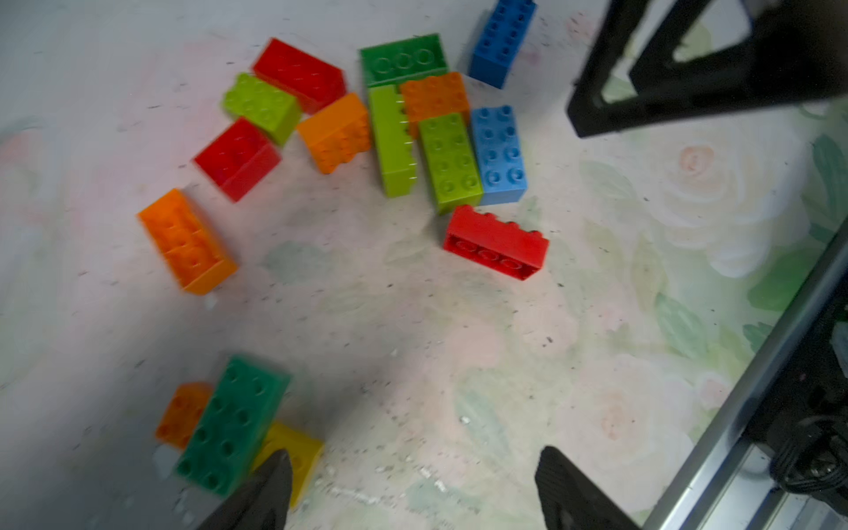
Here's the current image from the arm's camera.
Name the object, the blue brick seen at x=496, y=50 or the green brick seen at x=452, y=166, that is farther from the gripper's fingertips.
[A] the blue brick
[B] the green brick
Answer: A
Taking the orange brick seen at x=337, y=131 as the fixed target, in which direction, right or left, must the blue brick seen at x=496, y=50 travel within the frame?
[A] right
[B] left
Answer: B
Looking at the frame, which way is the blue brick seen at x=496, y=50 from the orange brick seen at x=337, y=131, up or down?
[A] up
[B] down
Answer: A
